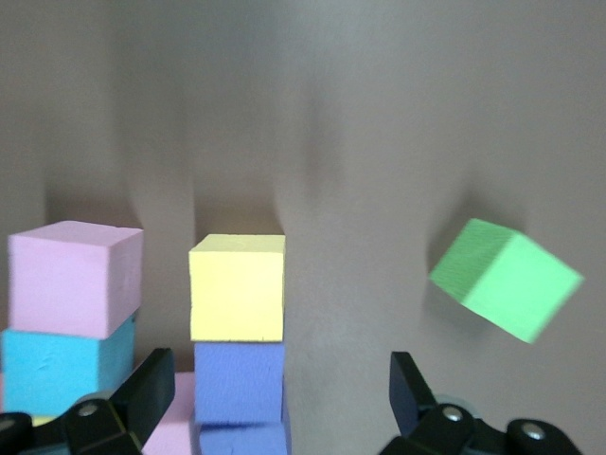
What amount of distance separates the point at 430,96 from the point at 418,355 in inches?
8.46

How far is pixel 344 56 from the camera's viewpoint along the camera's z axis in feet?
0.894

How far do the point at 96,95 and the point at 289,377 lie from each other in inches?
10.60

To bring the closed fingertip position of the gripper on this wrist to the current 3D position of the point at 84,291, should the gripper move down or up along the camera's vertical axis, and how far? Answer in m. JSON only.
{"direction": "up", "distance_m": 0.024}

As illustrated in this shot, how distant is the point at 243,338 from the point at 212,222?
9.8cm

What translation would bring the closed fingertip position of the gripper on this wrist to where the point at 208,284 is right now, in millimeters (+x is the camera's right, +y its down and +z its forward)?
(-50, -29, 64)

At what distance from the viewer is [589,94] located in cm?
28.8

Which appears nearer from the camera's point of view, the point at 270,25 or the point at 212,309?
the point at 212,309

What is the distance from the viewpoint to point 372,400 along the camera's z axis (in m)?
0.322

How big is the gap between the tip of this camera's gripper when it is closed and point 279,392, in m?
0.093

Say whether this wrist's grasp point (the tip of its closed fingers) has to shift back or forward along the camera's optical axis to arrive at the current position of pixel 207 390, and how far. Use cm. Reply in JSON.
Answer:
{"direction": "forward", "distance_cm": 7.6}

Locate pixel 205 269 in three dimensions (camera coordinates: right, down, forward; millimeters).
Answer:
(-62, 24, 227)

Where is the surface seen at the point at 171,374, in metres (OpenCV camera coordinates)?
(-0.055, 0.059, 0.150)

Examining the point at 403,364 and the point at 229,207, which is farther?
the point at 229,207

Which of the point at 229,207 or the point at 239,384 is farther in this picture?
the point at 229,207

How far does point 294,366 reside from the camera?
31.2cm

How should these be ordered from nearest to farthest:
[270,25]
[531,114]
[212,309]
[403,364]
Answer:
[403,364] < [212,309] < [270,25] < [531,114]

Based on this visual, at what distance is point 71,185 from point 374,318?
0.261 metres

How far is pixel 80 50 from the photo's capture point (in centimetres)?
26.1

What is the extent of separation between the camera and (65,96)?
26.6cm

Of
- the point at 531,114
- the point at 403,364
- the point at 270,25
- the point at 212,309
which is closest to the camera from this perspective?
the point at 403,364

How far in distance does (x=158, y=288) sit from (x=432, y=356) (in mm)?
238

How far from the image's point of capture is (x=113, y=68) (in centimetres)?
26.5

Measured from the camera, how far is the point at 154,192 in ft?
0.923

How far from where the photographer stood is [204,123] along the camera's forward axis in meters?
0.275

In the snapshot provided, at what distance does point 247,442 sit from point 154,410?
143mm

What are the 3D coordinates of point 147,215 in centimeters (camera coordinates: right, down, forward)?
(-12.3, -1.2, 28.4)
